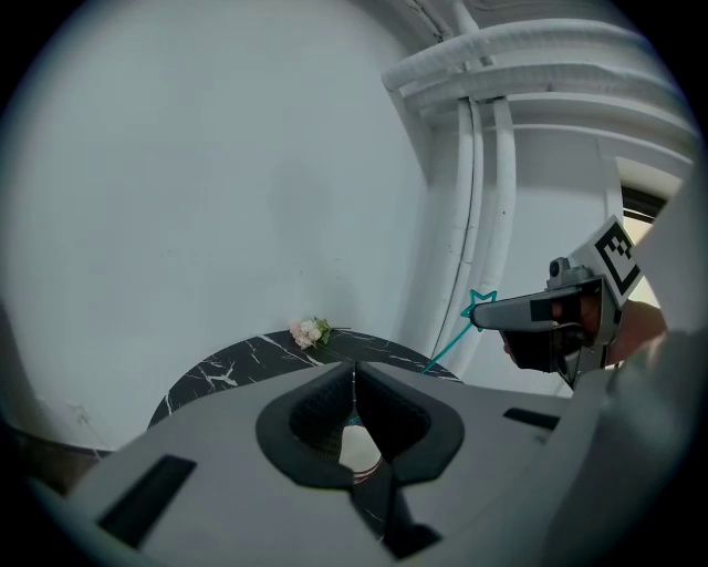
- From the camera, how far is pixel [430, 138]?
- 93.5 centimeters
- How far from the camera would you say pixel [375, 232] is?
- 81.4 centimeters
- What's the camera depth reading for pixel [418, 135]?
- 84.8 centimeters
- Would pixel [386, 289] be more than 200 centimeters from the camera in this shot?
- no
